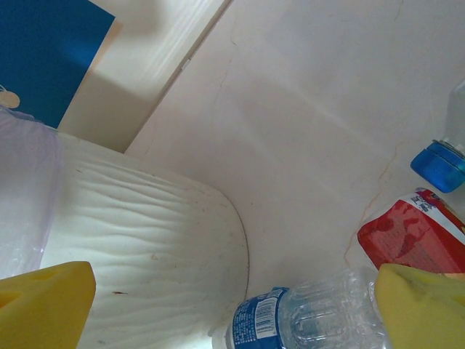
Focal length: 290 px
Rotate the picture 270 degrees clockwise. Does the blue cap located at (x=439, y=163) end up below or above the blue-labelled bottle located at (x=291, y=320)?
Above

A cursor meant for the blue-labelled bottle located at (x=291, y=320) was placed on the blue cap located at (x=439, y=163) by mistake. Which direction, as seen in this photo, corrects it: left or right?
Left

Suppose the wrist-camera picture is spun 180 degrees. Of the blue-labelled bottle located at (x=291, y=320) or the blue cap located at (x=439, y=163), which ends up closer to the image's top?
The blue-labelled bottle

